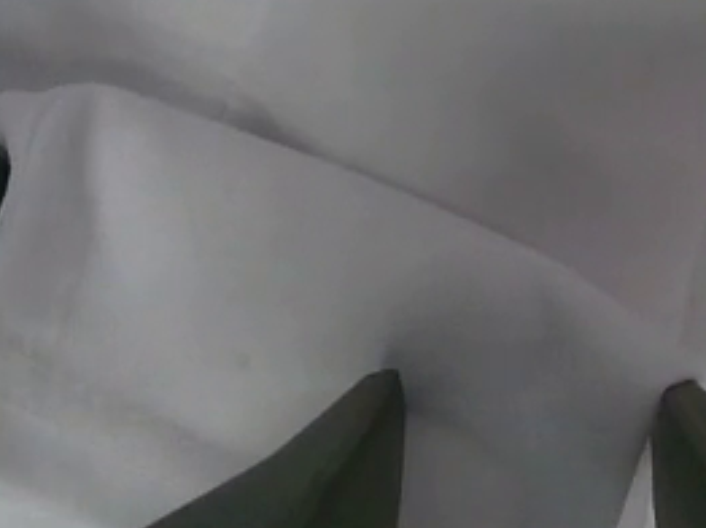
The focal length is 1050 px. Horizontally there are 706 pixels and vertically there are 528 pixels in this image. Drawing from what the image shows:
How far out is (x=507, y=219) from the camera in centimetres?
17.1

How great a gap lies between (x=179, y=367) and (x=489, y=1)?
7.7 centimetres

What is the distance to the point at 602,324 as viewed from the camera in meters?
0.156

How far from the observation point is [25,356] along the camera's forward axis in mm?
172

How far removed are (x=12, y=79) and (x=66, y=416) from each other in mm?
73

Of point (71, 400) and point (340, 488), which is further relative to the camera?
point (71, 400)

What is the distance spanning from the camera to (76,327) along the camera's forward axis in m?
0.172

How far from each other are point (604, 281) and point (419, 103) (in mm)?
43

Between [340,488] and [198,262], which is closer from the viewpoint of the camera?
[340,488]

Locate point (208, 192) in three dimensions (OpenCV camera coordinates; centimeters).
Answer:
(-2.2, -1.1, 16.9)

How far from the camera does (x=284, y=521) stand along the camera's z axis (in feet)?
0.302

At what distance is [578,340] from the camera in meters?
0.154

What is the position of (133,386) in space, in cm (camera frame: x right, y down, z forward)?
(-3.4, 1.9, 17.1)

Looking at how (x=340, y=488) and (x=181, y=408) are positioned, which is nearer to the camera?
(x=340, y=488)

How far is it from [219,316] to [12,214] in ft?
0.119

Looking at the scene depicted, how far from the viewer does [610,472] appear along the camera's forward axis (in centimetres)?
15.5

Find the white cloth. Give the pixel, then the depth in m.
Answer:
(526,397), 0.156 m

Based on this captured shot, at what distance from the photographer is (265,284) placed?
166mm
